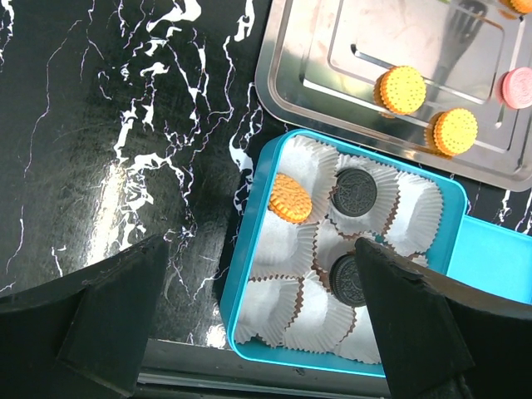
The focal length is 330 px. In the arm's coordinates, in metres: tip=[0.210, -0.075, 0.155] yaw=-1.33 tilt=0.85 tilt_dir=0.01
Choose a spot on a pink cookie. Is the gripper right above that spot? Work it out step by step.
Pink cookie: pixel (518, 81)
Going straight down, the gripper lands at: (222, 215)
Gap right in the picture ≈ 0.329 m
Gap up in the picture ≈ 0.151 m
Picture right, in the arm's axes = (cos(yaw), sin(yaw)) = (cos(-1.33), sin(-1.33)) = (0.238, -0.971)
Picture up, in the arm's axes = (-sin(yaw), cos(yaw)) = (0.971, 0.238)
Move = gap right · picture right + gap up · picture up = 0.329 · (0.238, -0.971) + 0.151 · (0.971, 0.238) = (0.225, -0.284) m
Target = tip + move = (0.210, -0.075) + (0.225, -0.284) = (0.435, -0.359) m
Distance to move = √(0.225² + (-0.284)²) = 0.362 m
Lined up (within 0.02 m)? 0.362 ≥ 0.02, so no
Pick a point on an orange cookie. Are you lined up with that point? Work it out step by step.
Orange cookie: pixel (291, 203)
Going straight down, the gripper lands at: (222, 215)
Gap right in the picture ≈ 0.054 m
Gap up in the picture ≈ 0.014 m
Picture right, in the arm's axes = (cos(yaw), sin(yaw)) = (cos(-1.33), sin(-1.33)) = (0.238, -0.971)
Picture up, in the arm's axes = (-sin(yaw), cos(yaw)) = (0.971, 0.238)
Move = gap right · picture right + gap up · picture up = 0.054 · (0.238, -0.971) + 0.014 · (0.971, 0.238) = (0.026, -0.049) m
Target = tip + move = (0.210, -0.075) + (0.026, -0.049) = (0.236, -0.124) m
Distance to move = √(0.026² + (-0.049)²) = 0.055 m
Lined up (within 0.02 m)? 0.055 ≥ 0.02, so no
